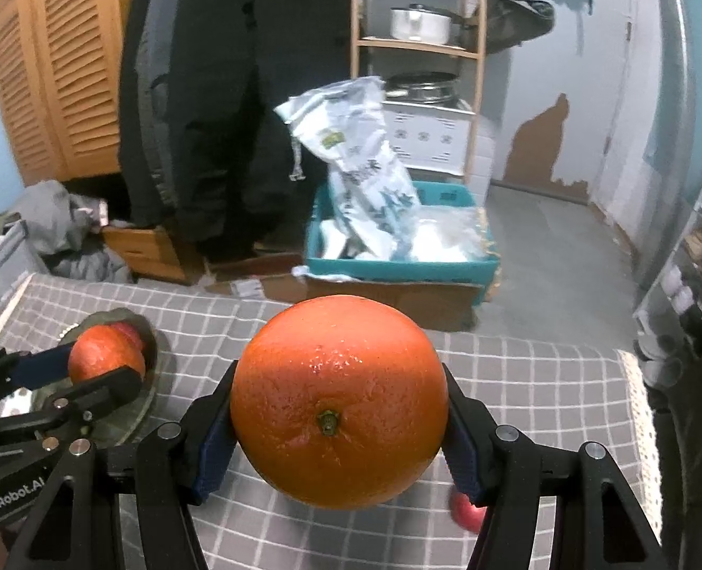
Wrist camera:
**Question:** Say the depth of the point at (178, 362).
A: 199 millimeters
B: 375 millimeters
C: 706 millimeters
**Answer:** B

**Question:** Say the depth of the point at (572, 197).
A: 2242 millimeters
B: 1482 millimeters
C: 3392 millimeters
**Answer:** B

**Question:** Say the depth of the point at (596, 267).
A: 1100 millimeters
B: 641 millimeters
**Answer:** A

**Question:** Say the depth of the point at (525, 120).
A: 591 millimeters
B: 128 millimeters
C: 275 millimeters
D: 1270 millimeters
**Answer:** D

